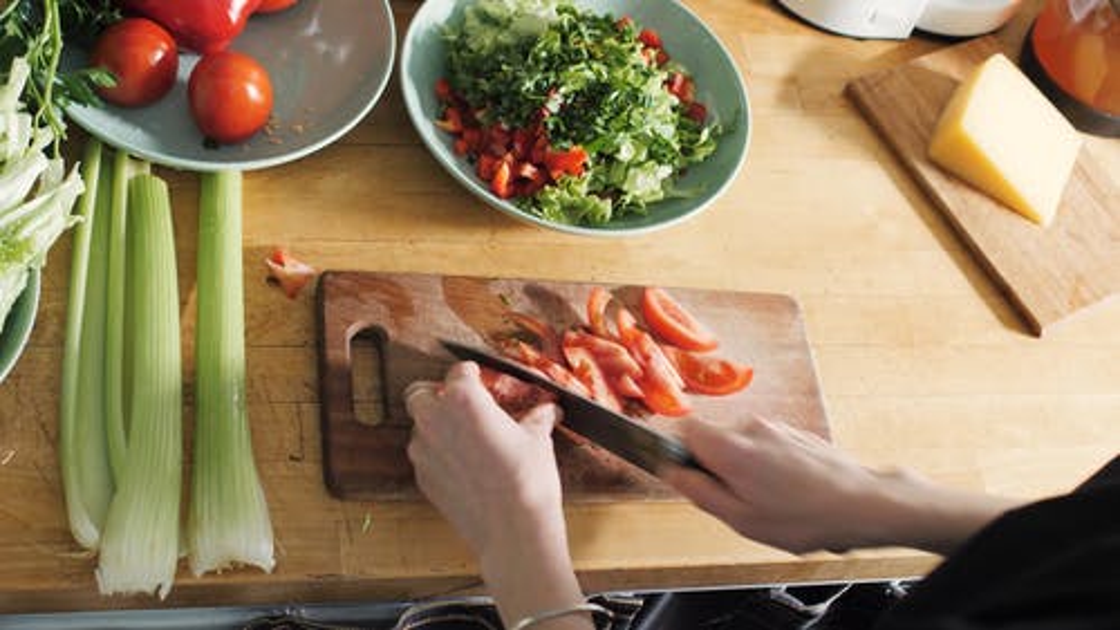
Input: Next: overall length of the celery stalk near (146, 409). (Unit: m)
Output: 0.263 m
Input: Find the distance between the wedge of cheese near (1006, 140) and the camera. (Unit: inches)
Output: 60.1 in
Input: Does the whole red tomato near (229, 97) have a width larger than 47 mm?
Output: Yes
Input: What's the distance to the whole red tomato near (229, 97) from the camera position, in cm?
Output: 127.8 cm
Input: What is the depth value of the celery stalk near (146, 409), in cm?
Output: 116.6 cm
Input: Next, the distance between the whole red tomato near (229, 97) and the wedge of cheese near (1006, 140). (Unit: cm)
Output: 66.1 cm
